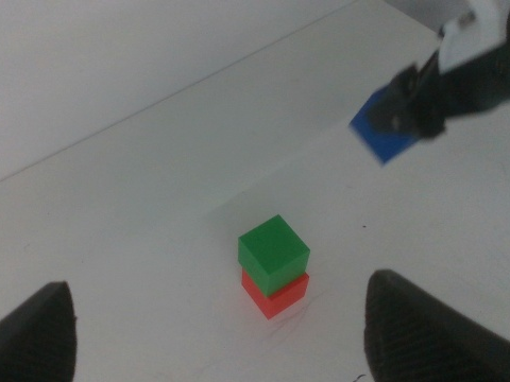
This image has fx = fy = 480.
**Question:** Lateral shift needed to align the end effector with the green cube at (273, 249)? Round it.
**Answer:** 6 centimeters to the right

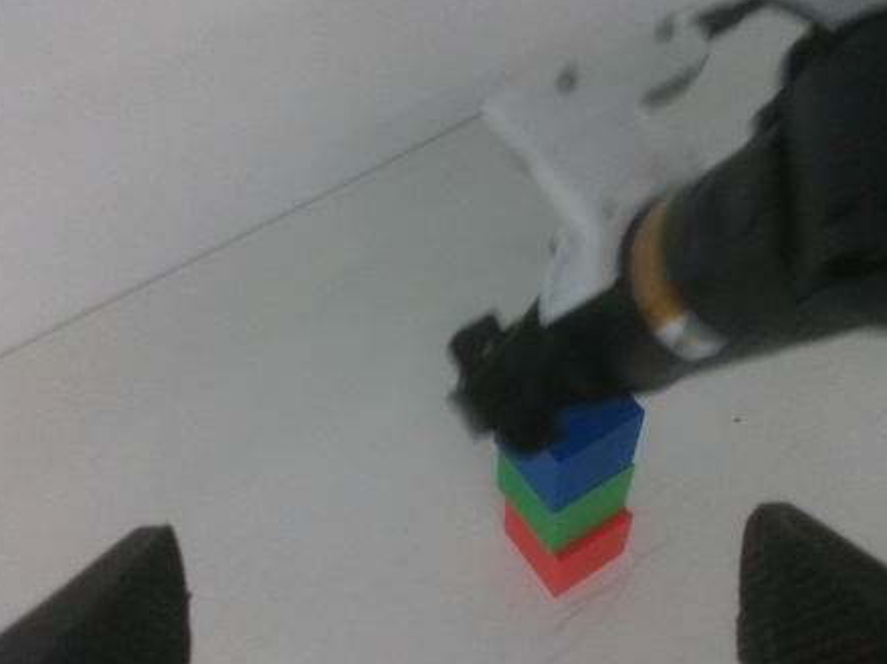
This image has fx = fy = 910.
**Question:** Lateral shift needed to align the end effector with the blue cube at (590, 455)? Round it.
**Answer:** 7 centimeters to the right

